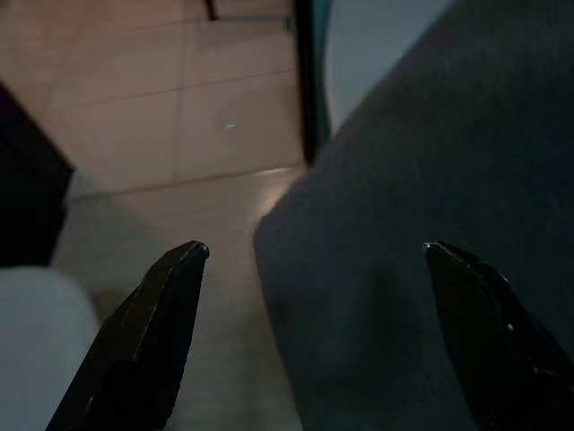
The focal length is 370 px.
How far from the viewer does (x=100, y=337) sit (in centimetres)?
7.3

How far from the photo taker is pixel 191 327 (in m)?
0.096

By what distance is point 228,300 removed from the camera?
83.7 centimetres

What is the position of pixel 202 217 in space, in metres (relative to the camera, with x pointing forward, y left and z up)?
(0.900, 0.213, -0.017)

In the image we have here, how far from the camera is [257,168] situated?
0.972 metres

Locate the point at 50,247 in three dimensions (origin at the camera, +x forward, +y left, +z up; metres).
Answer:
(0.896, 0.587, -0.091)

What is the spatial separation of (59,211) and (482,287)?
1076mm

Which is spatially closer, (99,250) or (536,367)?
(536,367)

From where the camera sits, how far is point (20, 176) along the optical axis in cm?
85.5

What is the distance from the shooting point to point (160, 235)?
2.899 feet

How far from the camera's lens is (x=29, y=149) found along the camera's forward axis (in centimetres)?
88.8

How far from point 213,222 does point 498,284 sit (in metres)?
0.843

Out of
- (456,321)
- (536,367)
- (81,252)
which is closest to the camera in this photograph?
(536,367)

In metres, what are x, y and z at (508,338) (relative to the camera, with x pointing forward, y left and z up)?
(0.071, -0.043, -0.025)

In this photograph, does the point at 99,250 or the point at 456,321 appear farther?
the point at 99,250

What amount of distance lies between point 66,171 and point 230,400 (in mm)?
739

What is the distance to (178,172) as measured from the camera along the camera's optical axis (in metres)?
0.983

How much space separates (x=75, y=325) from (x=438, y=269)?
44.5 cm

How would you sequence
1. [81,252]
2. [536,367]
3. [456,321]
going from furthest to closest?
[81,252], [456,321], [536,367]

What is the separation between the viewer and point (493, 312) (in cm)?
7.6

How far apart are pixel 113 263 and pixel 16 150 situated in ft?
1.141

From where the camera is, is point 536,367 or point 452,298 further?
point 452,298
